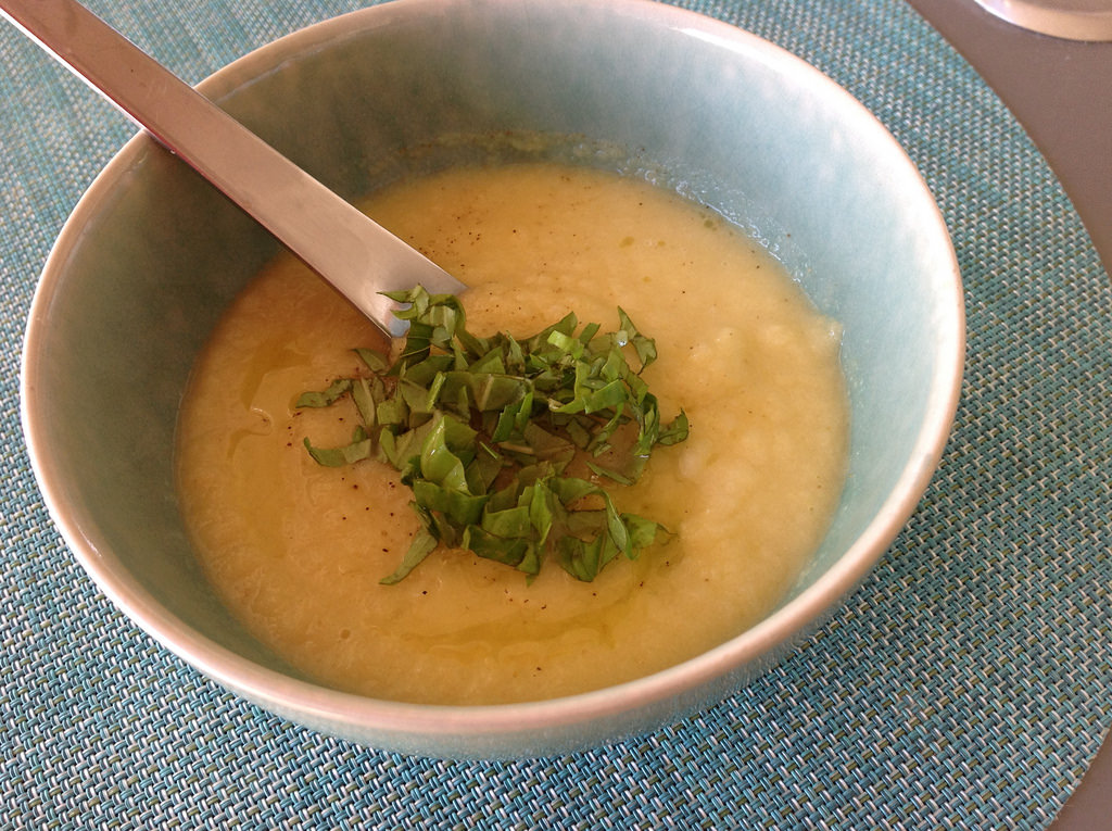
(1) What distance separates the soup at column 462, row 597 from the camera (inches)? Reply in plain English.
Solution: The soup at column 462, row 597 lies at roughly 9.3 inches from the camera.
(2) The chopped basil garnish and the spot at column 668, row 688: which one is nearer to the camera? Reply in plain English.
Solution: Measured from the camera, the closer of the chopped basil garnish and the spot at column 668, row 688 is the spot at column 668, row 688.
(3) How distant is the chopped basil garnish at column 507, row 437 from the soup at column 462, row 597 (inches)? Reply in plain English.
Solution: The vector from the soup at column 462, row 597 to the chopped basil garnish at column 507, row 437 has a length of 1.0 inches.
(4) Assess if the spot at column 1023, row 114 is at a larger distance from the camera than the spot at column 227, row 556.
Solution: yes
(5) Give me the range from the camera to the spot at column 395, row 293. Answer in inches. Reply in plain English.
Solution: The camera depth at the spot at column 395, row 293 is 10.2 inches.
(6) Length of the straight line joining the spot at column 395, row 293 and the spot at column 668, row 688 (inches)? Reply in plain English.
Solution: The segment joining the spot at column 395, row 293 and the spot at column 668, row 688 has a length of 3.8 inches.
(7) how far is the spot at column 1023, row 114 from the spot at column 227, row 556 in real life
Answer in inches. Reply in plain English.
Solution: A string stretched from the spot at column 227, row 556 to the spot at column 1023, row 114 would measure 6.8 inches.
